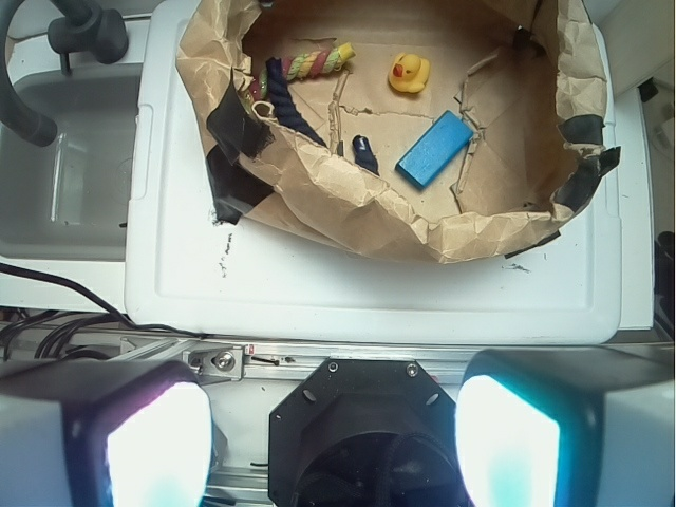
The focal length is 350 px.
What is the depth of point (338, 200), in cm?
17.0
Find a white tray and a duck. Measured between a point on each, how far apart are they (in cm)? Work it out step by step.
White tray: at (349, 285), depth ≈ 27.9 cm
Duck: at (410, 74), depth ≈ 27.2 cm
Difference in the image plane ≈ 17.5 cm
Depth difference = 27.9 - 27.2 = 0.7 cm
Straight-line distance = √(difference in the image plane² + depth difference²) = √(17.5² + 0.7²) = 17.5 cm
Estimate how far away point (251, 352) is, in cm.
27.7
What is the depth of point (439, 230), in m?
0.175
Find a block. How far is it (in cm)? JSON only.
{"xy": [435, 150], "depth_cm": 27.5}
